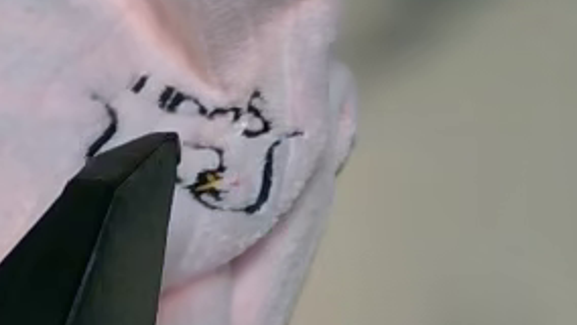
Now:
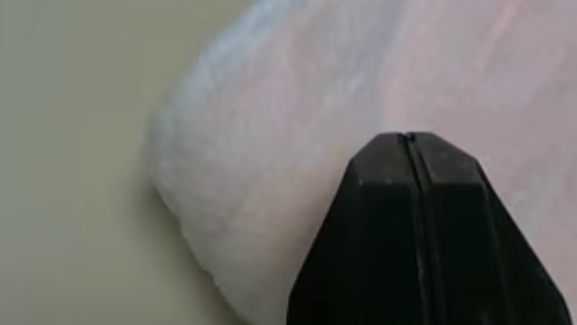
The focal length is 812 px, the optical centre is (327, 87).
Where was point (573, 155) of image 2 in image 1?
hidden
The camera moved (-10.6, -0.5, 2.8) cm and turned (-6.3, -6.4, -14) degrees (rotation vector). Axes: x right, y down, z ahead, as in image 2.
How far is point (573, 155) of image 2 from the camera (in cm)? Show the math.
Same point in image 1: hidden, so can't triangulate
Depth: about 16.9 cm
